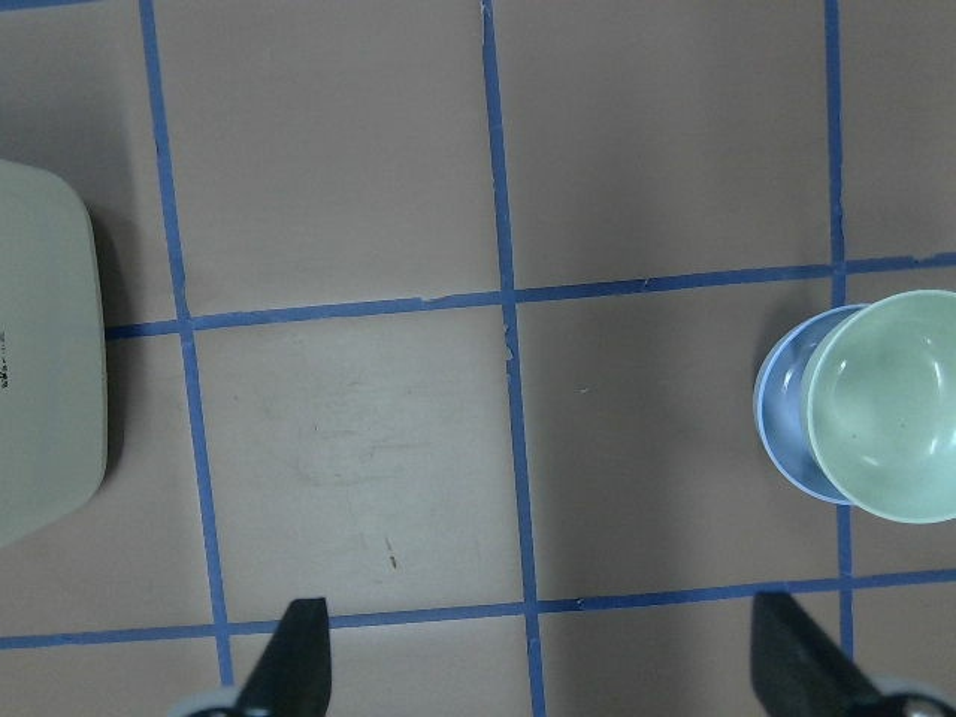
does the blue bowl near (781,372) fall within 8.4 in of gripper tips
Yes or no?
no

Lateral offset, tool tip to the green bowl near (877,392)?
10.8 in right

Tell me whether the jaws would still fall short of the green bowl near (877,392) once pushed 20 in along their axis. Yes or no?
no

